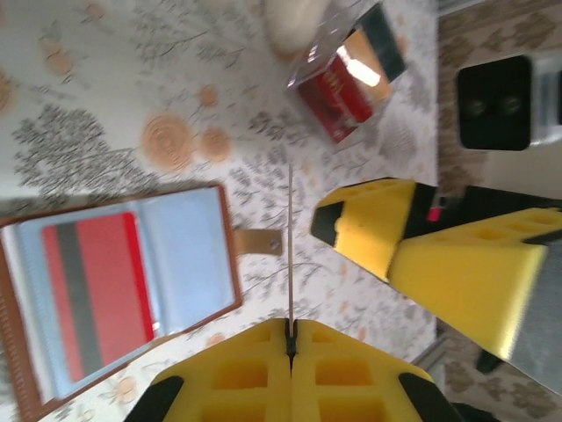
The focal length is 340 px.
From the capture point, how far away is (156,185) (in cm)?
23.8

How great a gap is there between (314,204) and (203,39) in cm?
19.5

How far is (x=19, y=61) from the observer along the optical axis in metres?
0.179

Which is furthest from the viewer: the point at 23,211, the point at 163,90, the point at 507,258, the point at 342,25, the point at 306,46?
the point at 342,25

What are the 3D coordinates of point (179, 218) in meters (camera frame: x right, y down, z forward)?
(-0.073, 0.005, 0.240)

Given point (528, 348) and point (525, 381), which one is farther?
point (525, 381)

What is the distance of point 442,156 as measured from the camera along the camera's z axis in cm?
74.5

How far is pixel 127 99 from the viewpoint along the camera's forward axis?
222 mm

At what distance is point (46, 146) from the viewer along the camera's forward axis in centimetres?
18.8

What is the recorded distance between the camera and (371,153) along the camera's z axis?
0.478 meters

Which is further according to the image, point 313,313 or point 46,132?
point 313,313

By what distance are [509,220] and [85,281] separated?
204 millimetres

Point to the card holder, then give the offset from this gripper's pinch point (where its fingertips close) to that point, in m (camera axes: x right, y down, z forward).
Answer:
[189,246], offset (-0.070, -0.009, 0.153)

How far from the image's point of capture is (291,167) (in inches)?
13.62

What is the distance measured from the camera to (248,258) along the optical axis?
304 mm

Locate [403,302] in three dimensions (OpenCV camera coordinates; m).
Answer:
(0.199, 0.152, 0.569)

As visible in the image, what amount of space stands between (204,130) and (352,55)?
177 millimetres
